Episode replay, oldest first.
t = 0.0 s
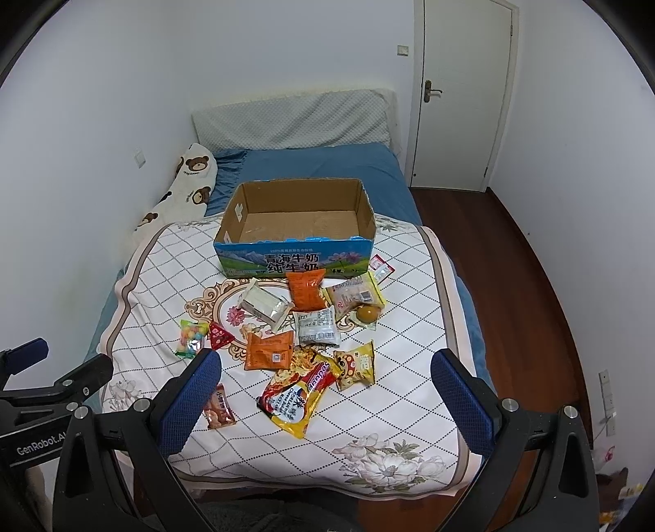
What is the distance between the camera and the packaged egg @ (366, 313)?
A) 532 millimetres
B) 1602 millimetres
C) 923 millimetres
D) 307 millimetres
A
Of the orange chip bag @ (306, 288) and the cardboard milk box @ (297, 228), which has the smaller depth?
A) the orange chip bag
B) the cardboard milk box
A
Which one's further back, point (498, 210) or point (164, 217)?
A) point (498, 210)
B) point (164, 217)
A
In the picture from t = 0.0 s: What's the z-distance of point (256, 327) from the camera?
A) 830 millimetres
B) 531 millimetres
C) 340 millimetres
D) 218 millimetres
B
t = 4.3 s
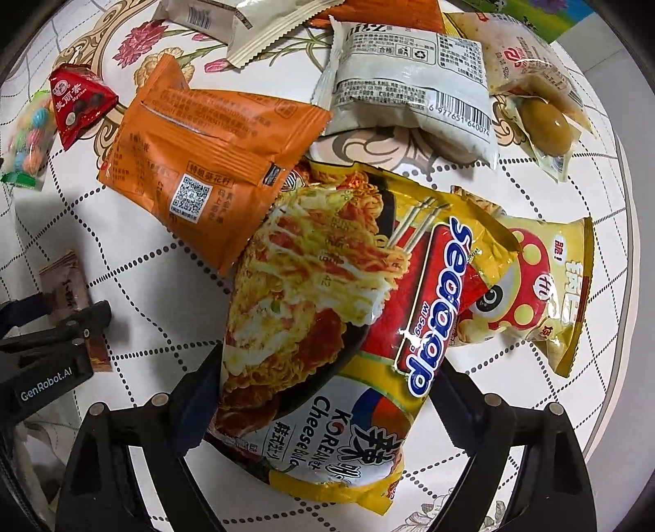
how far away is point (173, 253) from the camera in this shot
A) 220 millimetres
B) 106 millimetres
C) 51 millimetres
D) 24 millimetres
B
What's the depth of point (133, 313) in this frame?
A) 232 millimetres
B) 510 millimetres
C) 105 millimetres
C
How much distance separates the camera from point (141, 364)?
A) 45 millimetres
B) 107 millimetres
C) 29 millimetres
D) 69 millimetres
B
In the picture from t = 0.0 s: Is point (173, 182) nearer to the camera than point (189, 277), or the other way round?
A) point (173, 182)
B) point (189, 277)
B
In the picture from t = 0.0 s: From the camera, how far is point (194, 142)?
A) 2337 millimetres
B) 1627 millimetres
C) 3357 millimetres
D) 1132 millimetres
B
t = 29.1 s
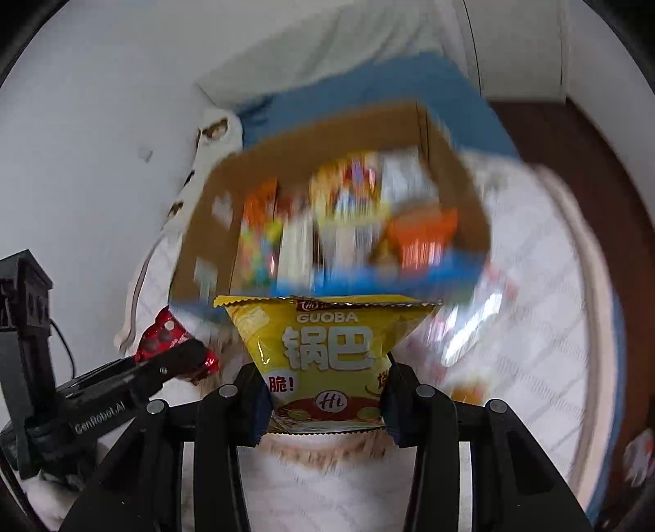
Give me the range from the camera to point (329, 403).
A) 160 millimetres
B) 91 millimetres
B
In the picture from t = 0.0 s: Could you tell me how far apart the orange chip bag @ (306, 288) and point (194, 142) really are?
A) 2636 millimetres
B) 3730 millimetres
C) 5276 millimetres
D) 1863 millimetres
D
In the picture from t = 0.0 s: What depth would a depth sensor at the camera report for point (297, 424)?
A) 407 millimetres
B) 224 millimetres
A
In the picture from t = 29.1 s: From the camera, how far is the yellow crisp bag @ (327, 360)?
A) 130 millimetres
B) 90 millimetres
B
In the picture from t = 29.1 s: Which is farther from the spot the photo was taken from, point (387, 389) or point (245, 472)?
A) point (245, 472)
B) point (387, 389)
A
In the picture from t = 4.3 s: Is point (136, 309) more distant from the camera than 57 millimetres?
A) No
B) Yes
B
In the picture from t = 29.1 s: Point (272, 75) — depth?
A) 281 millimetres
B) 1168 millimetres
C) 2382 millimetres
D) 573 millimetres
B
